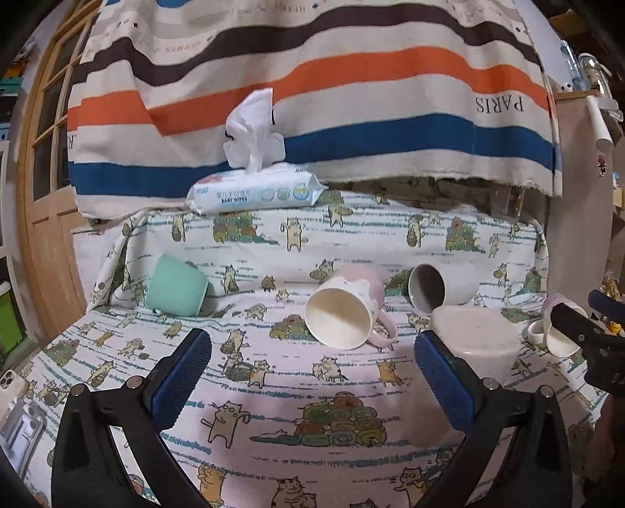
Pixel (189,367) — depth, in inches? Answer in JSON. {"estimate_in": 3.3}
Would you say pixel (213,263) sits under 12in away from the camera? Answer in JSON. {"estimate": false}
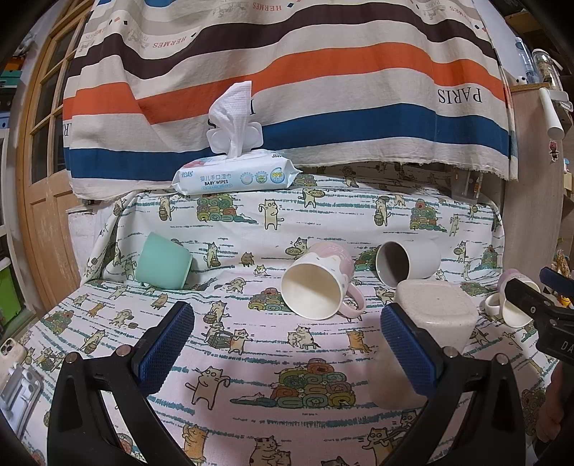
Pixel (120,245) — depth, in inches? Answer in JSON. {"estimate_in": 13.5}
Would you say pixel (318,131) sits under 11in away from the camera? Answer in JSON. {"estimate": false}
